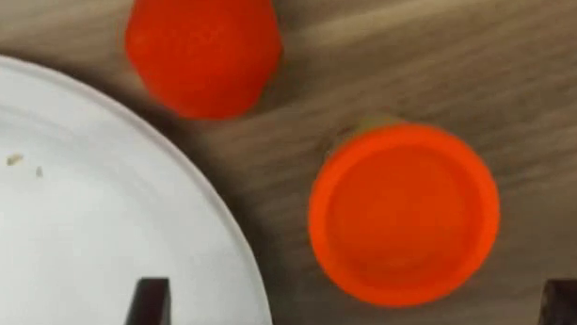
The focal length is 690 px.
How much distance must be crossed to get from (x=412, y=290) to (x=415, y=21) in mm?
88

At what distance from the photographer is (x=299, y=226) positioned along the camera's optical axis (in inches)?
9.81

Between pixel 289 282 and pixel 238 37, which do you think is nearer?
pixel 238 37

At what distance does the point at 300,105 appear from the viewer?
23.7 cm

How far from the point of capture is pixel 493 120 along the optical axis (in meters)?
0.241

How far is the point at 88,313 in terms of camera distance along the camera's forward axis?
25.4 cm

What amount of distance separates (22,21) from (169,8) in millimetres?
68

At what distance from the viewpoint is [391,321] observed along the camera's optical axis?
262 millimetres

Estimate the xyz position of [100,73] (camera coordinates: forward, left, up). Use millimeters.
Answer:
(231, 64, 30)

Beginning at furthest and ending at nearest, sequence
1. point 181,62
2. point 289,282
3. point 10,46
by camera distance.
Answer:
1. point 289,282
2. point 10,46
3. point 181,62

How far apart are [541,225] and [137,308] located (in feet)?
0.549

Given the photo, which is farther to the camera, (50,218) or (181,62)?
(50,218)

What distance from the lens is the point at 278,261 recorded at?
0.253 m

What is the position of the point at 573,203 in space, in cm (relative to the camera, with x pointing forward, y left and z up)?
(25.0, -9.9, -1.5)

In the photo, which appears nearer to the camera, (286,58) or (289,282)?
(286,58)

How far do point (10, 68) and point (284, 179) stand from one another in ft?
0.321

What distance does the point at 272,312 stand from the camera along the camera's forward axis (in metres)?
0.259

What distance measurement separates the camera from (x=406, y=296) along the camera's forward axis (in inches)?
7.74

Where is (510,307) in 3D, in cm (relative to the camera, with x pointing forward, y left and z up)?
(26.2, -8.2, -5.4)

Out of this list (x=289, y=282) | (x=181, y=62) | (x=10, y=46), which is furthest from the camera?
(x=289, y=282)

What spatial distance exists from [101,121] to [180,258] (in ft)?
0.190

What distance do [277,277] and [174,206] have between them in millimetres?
52

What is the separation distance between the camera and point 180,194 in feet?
0.734
